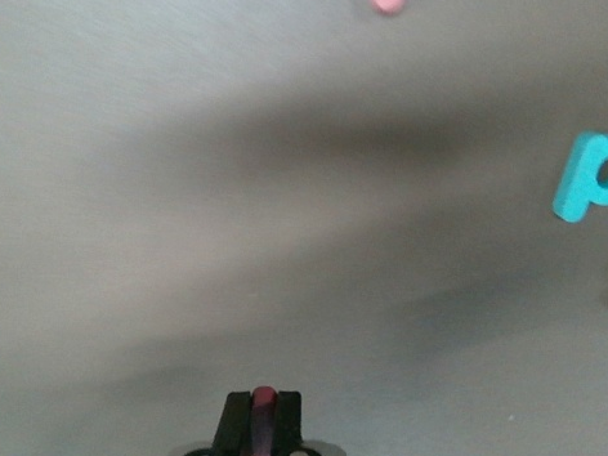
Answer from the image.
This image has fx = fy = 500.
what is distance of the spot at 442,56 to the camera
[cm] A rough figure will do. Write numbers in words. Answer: seventeen centimetres
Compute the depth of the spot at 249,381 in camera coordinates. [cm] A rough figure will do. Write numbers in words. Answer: twenty centimetres
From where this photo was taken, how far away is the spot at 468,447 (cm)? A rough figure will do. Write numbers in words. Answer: twenty-two centimetres
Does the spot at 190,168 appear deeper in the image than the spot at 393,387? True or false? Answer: false
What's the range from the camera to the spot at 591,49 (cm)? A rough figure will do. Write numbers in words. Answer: seventeen centimetres
